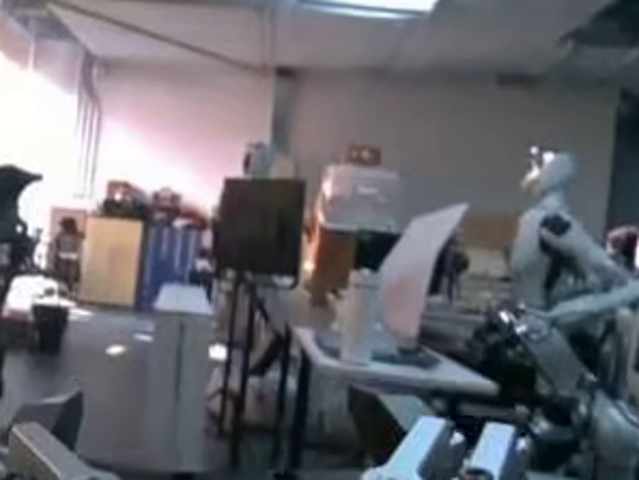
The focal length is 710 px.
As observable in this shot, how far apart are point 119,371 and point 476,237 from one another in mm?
4273

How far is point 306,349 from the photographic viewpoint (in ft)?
5.64

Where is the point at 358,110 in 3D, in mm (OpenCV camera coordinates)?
(383, -1412, 7978)

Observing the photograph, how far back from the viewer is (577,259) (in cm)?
282.2

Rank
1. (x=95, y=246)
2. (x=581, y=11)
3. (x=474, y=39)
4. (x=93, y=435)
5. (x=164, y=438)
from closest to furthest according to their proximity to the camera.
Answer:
(x=164, y=438), (x=93, y=435), (x=581, y=11), (x=474, y=39), (x=95, y=246)

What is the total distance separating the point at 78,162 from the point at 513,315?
6163mm

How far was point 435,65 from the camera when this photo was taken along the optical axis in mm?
7856

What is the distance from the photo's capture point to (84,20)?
707.4 cm

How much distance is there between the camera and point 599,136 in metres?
8.24

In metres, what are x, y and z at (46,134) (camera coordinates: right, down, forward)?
(-3.102, -1.204, 7.665)

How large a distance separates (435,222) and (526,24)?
4.42 metres

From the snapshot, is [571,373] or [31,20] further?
[31,20]

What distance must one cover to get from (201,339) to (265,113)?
6.81 m

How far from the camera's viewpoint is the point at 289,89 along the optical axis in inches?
312.13

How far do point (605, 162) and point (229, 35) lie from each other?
4.27 meters

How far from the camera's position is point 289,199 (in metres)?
2.33

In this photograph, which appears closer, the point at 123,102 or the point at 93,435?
the point at 93,435

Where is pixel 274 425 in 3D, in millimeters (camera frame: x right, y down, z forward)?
(-244, 949, 3669)

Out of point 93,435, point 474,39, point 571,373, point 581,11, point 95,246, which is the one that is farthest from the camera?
point 95,246

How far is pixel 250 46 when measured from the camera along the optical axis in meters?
7.45

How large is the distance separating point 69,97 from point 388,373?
7.14 meters

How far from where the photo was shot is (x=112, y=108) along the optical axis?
7.70 meters

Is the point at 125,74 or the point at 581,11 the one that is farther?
the point at 125,74
